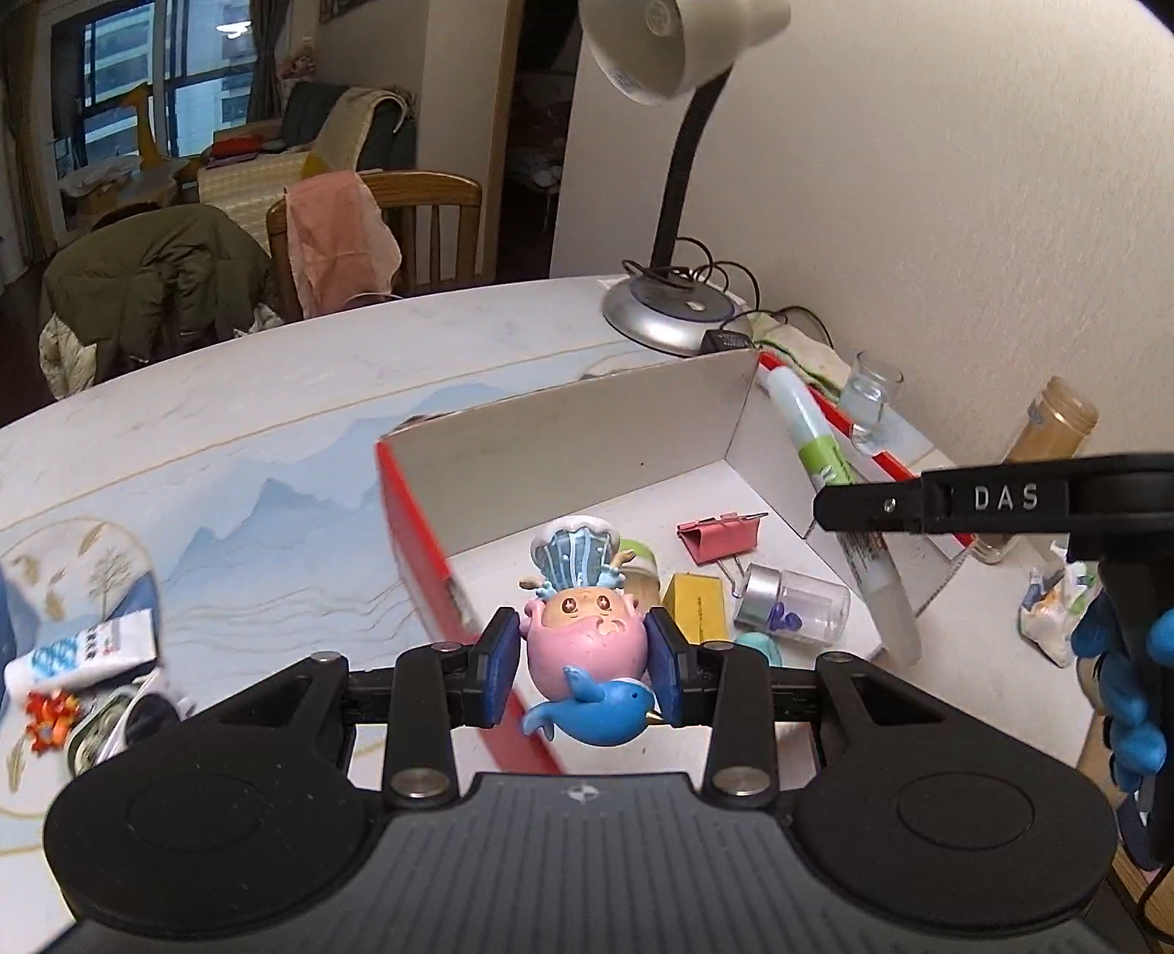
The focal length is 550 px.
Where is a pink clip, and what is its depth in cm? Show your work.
Location: (715, 538)
Opposite edges: (684, 545), (757, 528)
Apparent size = sqrt((757 - 684)^2 + (545 - 528)^2) = 75 px
Actual size: about 5.4 cm
Depth = focal length * actual size / apparent size = 550 * 5.4 / 75 = 39.6 cm
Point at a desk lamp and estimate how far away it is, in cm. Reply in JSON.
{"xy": [658, 51], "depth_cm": 34.8}
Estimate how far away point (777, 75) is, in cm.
58.3
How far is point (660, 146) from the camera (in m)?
0.819
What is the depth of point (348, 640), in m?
0.298
